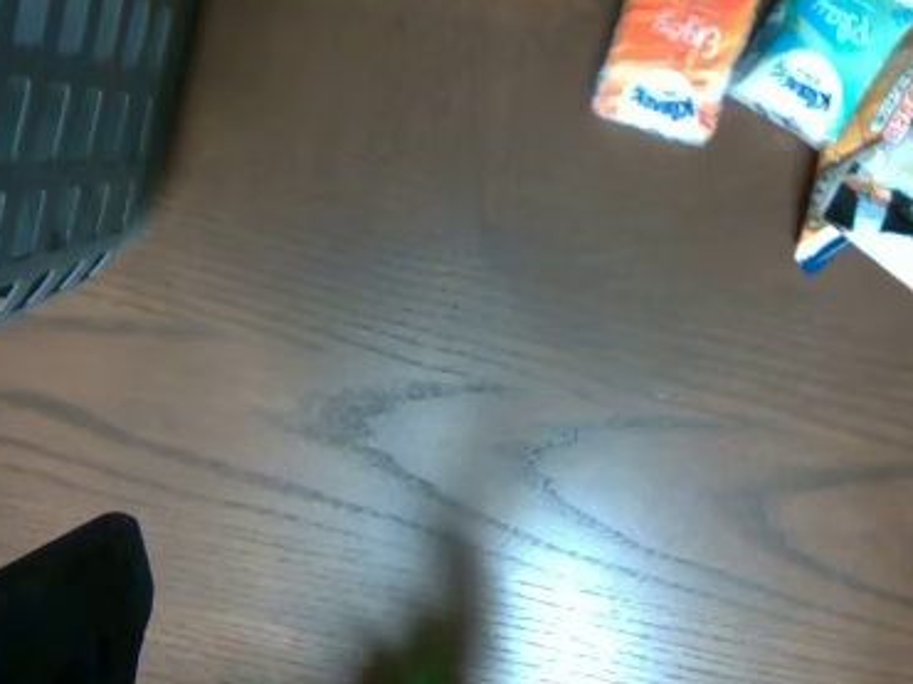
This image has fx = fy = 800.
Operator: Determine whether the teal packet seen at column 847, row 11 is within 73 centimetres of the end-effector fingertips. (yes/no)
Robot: yes
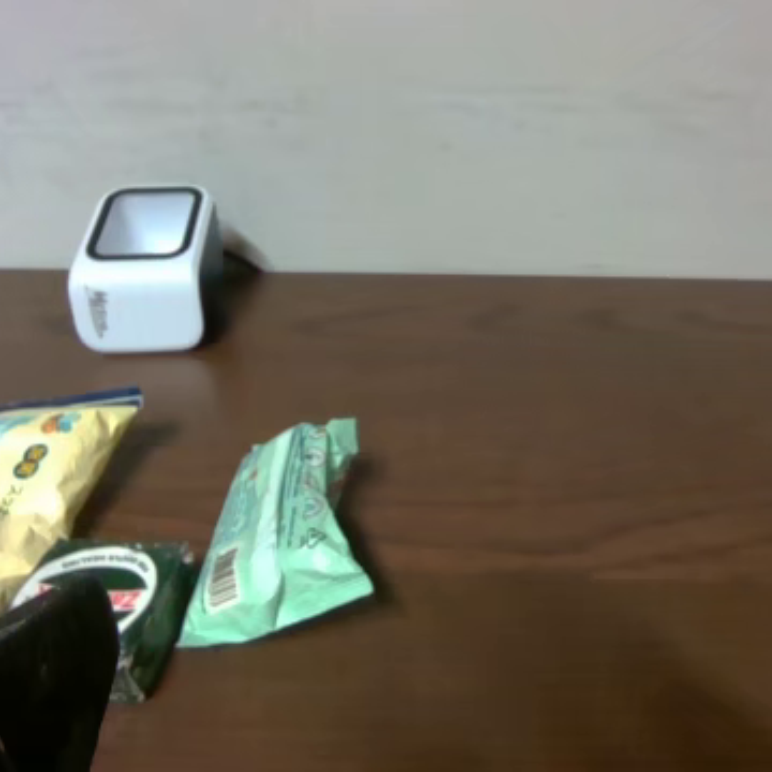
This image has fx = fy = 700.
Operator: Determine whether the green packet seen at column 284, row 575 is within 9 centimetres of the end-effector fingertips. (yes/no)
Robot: no
